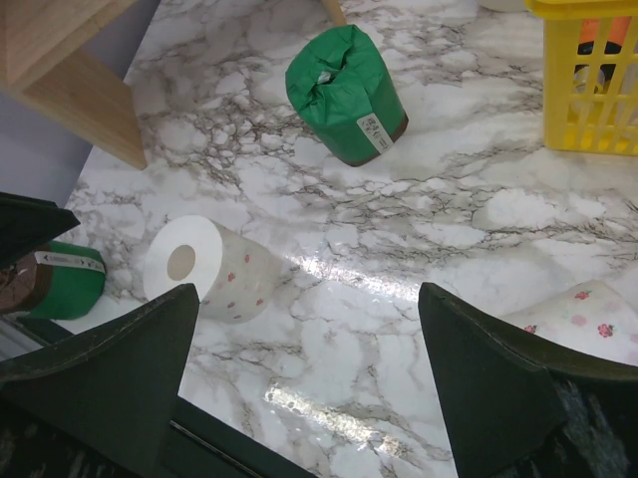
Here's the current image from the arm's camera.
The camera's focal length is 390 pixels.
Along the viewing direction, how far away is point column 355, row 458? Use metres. roughly 0.401 metres
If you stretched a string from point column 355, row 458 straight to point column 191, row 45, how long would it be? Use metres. roughly 0.695 metres
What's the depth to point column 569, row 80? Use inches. roughly 11.3 inches
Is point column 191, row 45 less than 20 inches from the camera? no
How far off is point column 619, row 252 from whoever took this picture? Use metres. roughly 0.363 metres
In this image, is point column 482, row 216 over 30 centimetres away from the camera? yes
